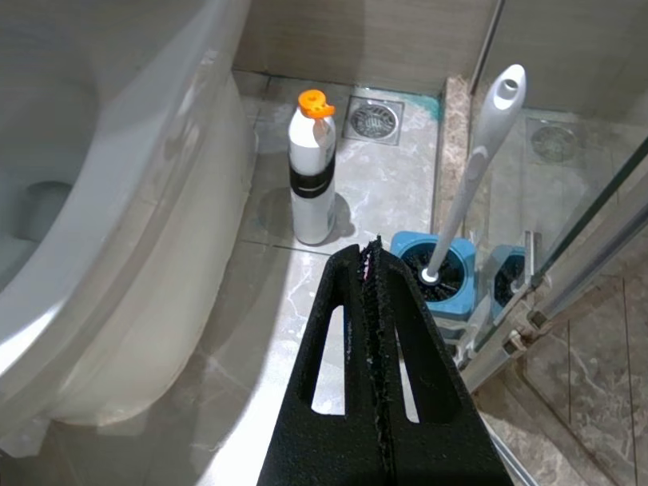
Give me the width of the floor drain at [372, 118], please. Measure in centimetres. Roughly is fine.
9 cm
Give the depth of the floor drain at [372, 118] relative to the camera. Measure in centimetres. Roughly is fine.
90 cm
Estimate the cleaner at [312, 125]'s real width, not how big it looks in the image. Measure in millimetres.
57 mm
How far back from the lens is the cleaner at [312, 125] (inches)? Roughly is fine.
23 in
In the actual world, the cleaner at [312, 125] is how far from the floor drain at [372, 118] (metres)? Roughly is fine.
0.36 m
